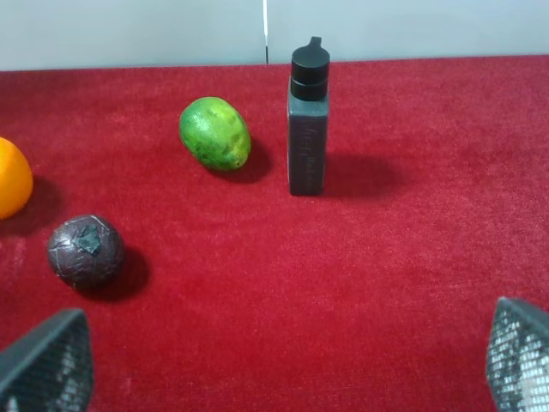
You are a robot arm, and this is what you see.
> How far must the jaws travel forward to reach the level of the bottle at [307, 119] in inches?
13.2 inches.
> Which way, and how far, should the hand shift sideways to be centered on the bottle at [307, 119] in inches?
Right: 1.3 inches.
